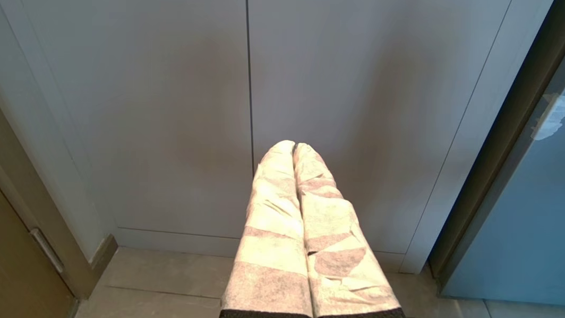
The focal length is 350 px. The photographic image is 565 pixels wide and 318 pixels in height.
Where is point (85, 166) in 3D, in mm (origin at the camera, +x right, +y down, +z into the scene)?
(-553, 21, 948)

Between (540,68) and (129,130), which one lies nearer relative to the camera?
(540,68)

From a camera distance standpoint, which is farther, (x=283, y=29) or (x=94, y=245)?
(x=94, y=245)

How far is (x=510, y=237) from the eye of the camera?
34.68 inches

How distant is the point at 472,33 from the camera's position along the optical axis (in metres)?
0.68

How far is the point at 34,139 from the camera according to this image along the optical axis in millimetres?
767

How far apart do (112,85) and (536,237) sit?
42.01 inches

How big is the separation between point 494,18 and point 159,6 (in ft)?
2.03

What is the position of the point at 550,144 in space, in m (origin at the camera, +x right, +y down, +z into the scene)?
(0.521, -0.028, 0.711)

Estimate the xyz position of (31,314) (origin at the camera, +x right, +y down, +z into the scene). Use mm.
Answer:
(-604, 374, 789)

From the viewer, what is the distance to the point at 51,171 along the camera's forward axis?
32.64 inches

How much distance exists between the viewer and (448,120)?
2.596 feet

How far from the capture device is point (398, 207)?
96.4 cm

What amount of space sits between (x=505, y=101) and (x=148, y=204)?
0.96 m

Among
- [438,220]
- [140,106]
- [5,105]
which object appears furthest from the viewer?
[438,220]

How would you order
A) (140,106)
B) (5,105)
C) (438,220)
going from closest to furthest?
1. (5,105)
2. (140,106)
3. (438,220)

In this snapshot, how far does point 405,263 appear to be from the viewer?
3.651 ft

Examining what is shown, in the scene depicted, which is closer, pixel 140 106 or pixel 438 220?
pixel 140 106

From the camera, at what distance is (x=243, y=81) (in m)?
0.76

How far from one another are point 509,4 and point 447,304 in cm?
82.4

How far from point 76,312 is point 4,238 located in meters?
0.41

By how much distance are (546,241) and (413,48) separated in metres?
0.60

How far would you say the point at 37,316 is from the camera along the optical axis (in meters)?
0.81
